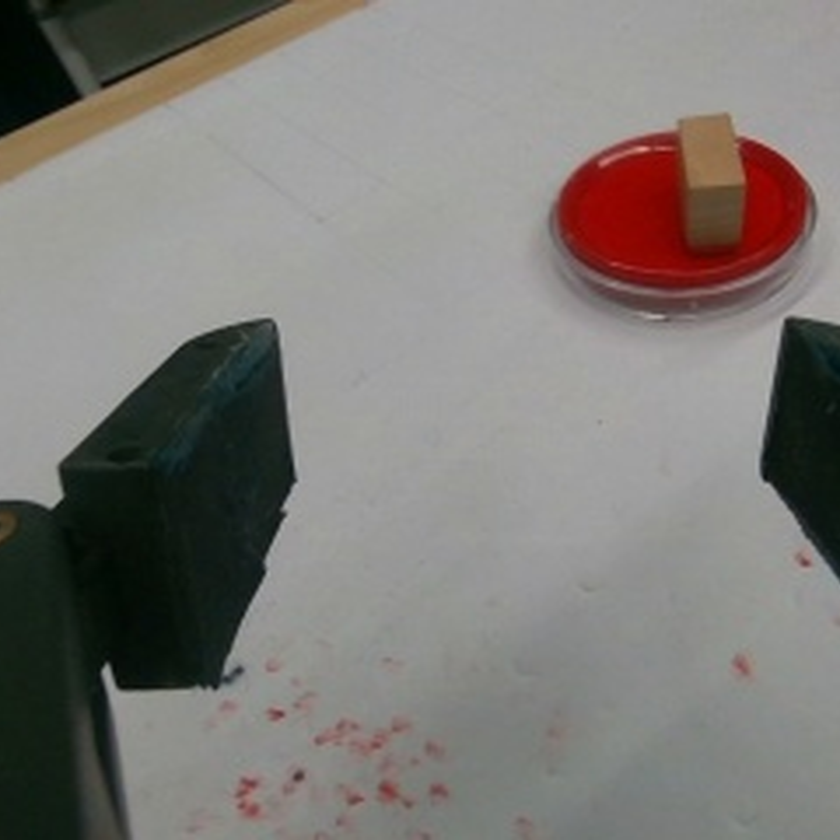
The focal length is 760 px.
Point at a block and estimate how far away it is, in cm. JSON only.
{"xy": [708, 176], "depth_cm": 20.2}
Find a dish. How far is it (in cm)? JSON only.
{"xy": [624, 218], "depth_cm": 23.7}
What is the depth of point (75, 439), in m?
0.232
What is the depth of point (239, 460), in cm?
9.0
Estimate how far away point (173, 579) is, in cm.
7.6
